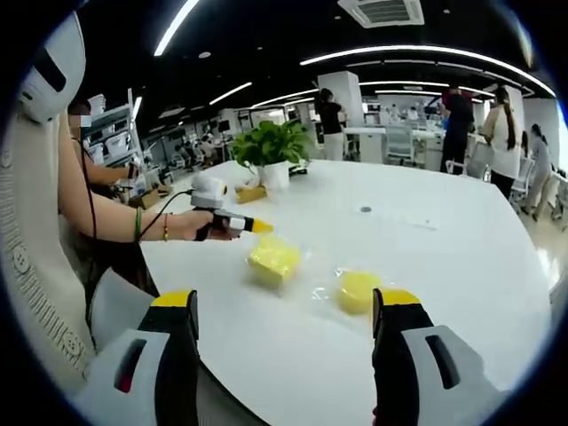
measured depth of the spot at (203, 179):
13.7 inches
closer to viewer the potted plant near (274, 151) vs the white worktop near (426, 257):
The white worktop
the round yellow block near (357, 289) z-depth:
11.0 inches
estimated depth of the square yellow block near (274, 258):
15.2 inches
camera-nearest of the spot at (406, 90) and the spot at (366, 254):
The spot at (366, 254)
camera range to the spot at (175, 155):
194.6 inches
